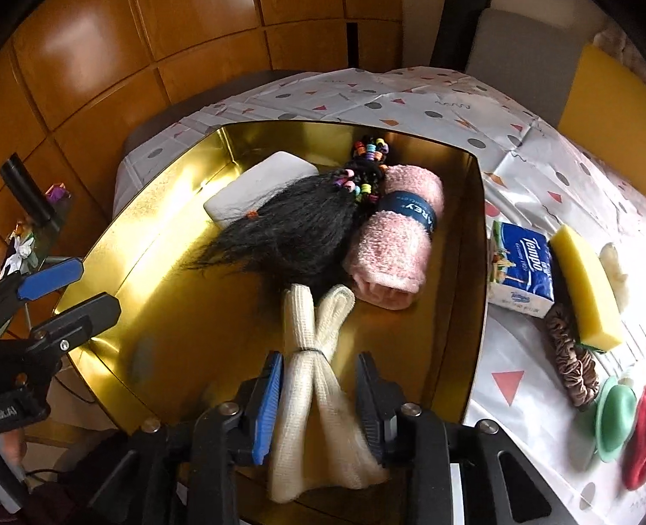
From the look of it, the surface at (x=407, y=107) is 0.373 metres from the camera.
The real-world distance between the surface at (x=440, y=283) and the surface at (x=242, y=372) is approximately 0.146 metres.
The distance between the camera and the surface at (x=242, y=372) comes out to 0.148 metres.
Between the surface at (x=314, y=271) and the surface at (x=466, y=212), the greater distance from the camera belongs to the surface at (x=466, y=212).
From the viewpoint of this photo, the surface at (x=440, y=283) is 0.173 metres away.
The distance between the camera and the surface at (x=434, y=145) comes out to 0.202 metres.
